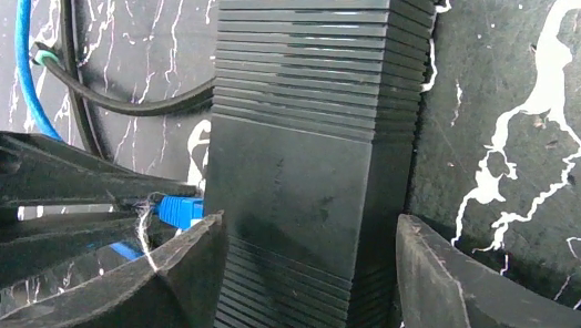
straight-line distance point (103,308) to point (169,227) (millimetres):
143
point (159,80) camera distance (millimetres):
250
lens-to-point (452,298) distance (millimetres):
80
point (558,27) compared to point (475,316), nearer:
point (475,316)
point (306,215) depth (millimetres):
143
sensor-to-point (169,227) distance (millimetres):
219
